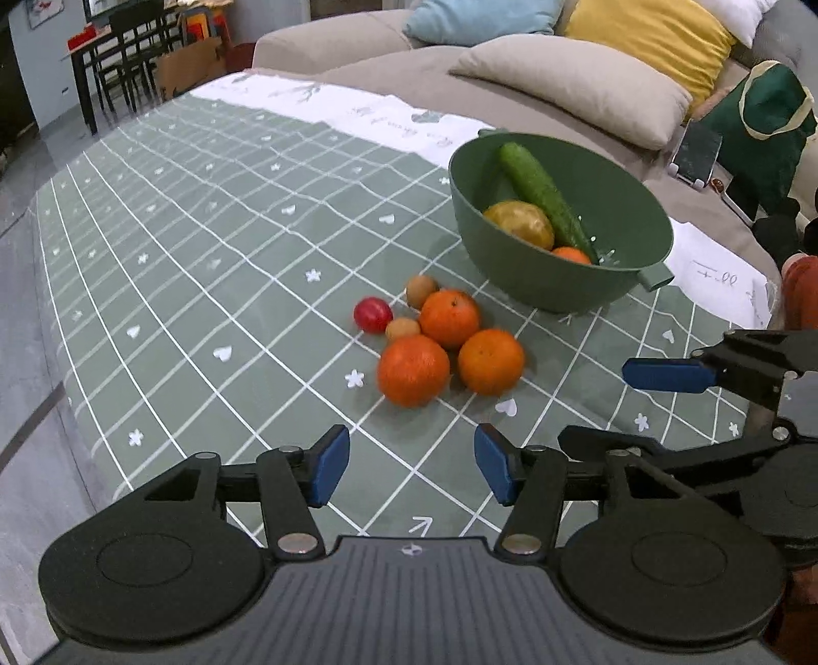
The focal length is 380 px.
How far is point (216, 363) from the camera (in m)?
0.262
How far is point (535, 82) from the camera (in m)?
0.533
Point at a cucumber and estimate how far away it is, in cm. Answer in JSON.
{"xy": [526, 174], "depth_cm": 30.4}
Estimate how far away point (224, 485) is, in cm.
8.5
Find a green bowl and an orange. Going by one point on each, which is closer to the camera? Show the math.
Green bowl: at (626, 222), depth: about 31.2 cm
Orange: at (413, 368), depth: about 22.6 cm
Comparison: 22.6 < 31.2
Closer: orange
